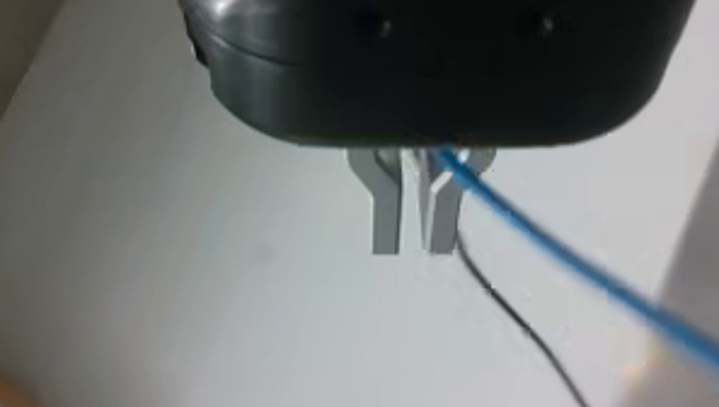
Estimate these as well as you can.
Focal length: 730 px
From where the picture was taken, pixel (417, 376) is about 1160 millimeters away.
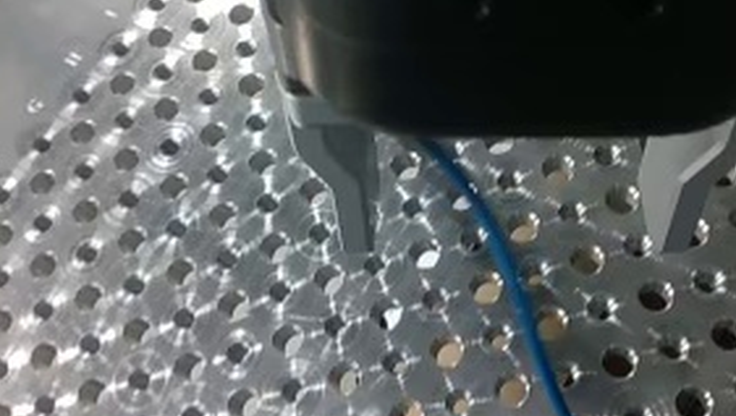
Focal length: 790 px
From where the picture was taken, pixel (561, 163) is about 224 millimeters away.
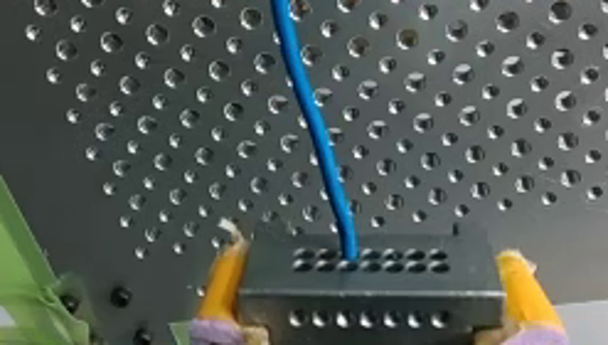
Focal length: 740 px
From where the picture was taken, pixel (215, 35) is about 306 millimeters away.
